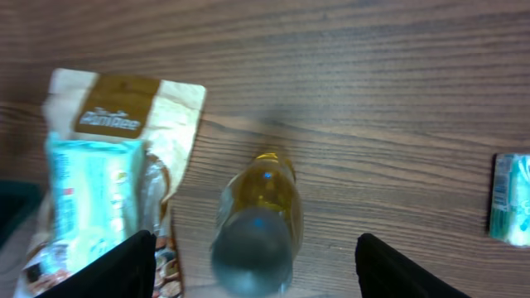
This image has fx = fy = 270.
Holding the gripper in place, would the brown snack bag at column 105, row 108 need a rightward shift to come in line with it?
Yes
Could you check if the brown snack bag at column 105, row 108 is to the left or right of the mint-green packet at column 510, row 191 in this image?
Left
would the gripper's fingertips end up short of the mint-green packet after going 3.2 in forward?
Yes
Considering only the vertical axis of the image, is the brown snack bag at column 105, row 108 down or up from the mint-green packet?
Up
With a forward move of 3.2 in, do the fingertips end up short of where they'd be level with the brown snack bag at column 105, row 108?
Yes
